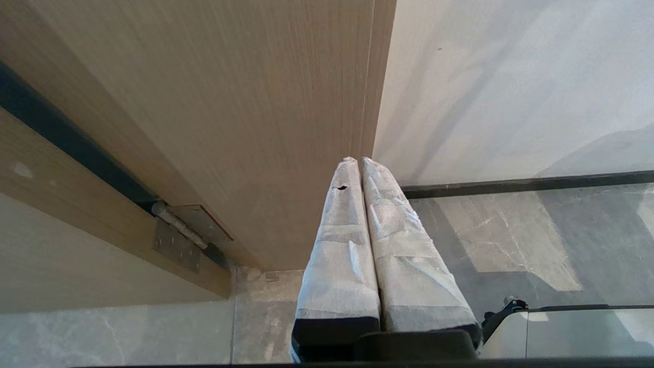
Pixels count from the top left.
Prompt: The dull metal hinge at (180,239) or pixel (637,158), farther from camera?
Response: pixel (637,158)

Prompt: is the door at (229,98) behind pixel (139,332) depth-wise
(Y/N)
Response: N

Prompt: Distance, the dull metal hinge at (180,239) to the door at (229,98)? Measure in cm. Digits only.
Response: 31.6

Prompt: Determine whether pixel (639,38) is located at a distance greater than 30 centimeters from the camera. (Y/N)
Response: Y

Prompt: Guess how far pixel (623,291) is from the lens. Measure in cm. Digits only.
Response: 69.0

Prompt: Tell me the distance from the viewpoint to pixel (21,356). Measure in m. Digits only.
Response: 0.699

